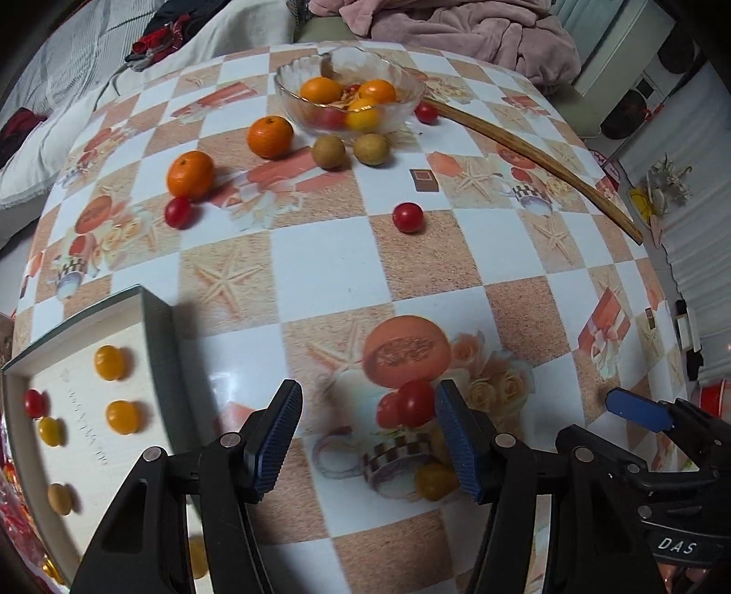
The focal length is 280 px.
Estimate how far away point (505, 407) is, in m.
0.156
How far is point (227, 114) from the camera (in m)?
0.205
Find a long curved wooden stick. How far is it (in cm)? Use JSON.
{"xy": [473, 122], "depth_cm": 23.4}
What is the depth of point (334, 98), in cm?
19.7
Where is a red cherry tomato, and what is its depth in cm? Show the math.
Location: (407, 215)
Opposite edges: (392, 217), (424, 217)
Apparent size = 424 − 392 = 32 px
Physical size ≈ 2.1 cm
Depth = focal length × physical size ÷ apparent size = 280 × 2.1 ÷ 32 = 18.4 cm
